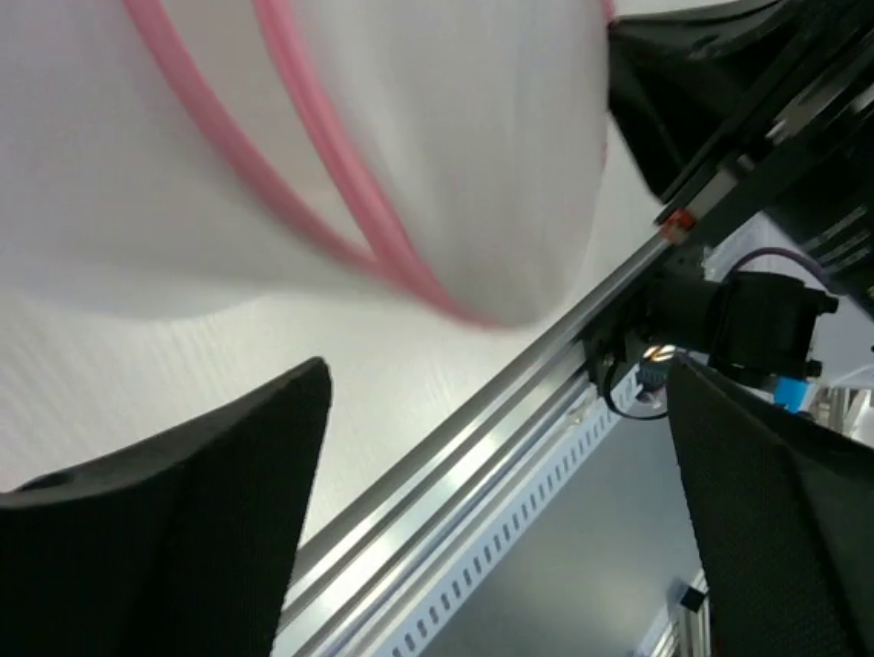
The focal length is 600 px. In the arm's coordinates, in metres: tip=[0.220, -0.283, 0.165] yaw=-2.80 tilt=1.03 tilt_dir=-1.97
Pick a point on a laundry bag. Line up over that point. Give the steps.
Laundry bag: at (325, 106)
Going straight down, the gripper lands at: (216, 292)
Gap right in the picture ≈ 0.055 m
Gap up in the picture ≈ 0.079 m
Picture right, in the arm's axes = (cos(yaw), sin(yaw)) = (cos(-2.80), sin(-2.80)) = (-0.942, -0.335)
Picture up, in the arm's axes = (-sin(yaw), cos(yaw)) = (0.335, -0.942)
Move = gap right * picture right + gap up * picture up = 0.055 * (-0.942, -0.335) + 0.079 * (0.335, -0.942) = (-0.025, -0.093) m
Target = tip + move = (0.220, -0.283) + (-0.025, -0.093) = (0.195, -0.376) m
Length of the move = sqrt((-0.025)^2 + (-0.093)^2) = 0.096 m
Lined up before the move (within 0.02 m)? 0.096 >= 0.02, so no
